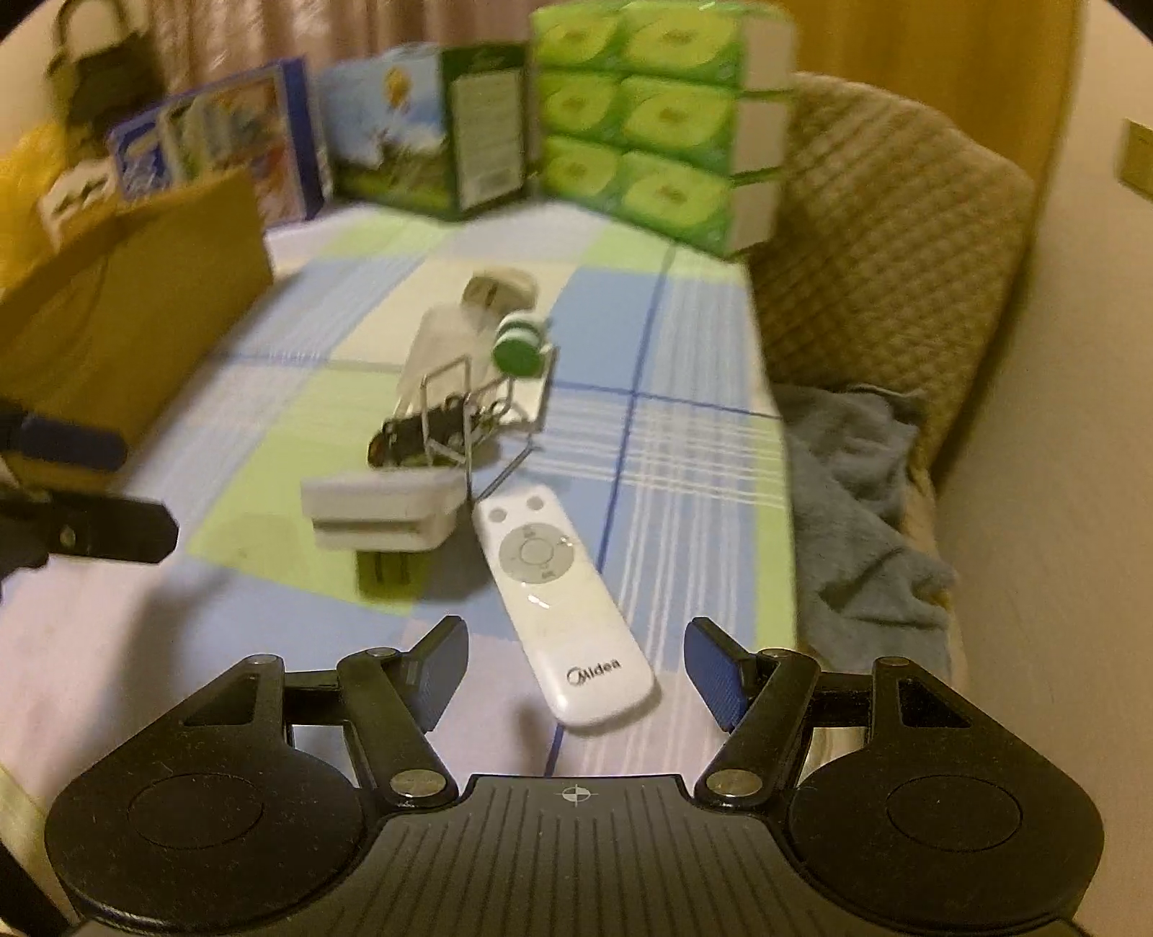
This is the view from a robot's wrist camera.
Compute the norm of the vector from the grey-blue cloth at pixel <866, 590> to the box at pixel <422, 125>. -> 69.6 centimeters
will need to grip the remote at pixel <582, 652>, how wide is it -> 4.0 centimeters
Checking: how far is the box at pixel <422, 125> from my camera right now? -> 44.2 centimeters
Camera distance of the grey-blue cloth at pixel <866, 590>? -> 54.3 centimeters
